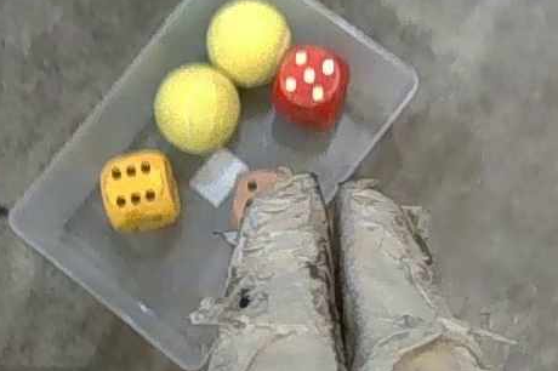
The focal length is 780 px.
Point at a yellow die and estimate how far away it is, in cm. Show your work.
Location: (141, 201)
Edge pixels: (130, 153), (147, 230)
Apparent size = sqrt((147 - 130)**2 + (230 - 153)**2) = 79 px
Real size ~ 5.9 cm
Depth = focal length * real size / apparent size = 780 * 5.9 / 79 = 58.3 cm
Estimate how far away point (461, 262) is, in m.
0.611
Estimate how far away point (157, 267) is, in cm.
62.6
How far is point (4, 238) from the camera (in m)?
0.641
